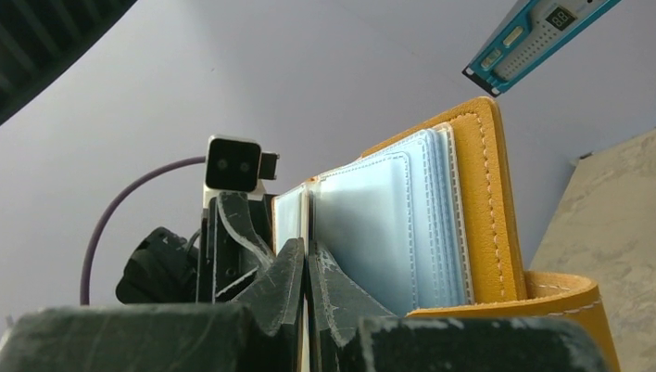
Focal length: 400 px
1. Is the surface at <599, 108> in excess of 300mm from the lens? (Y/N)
Y
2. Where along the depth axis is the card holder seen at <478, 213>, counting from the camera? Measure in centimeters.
Around 10.3cm.
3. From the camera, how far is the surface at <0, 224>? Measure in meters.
Roughly 0.612m.
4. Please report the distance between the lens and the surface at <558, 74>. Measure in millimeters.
Around 689mm.
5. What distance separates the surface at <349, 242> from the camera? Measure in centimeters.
12.9cm or so.
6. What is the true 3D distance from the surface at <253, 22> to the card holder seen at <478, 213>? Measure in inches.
Looks like 30.8in.
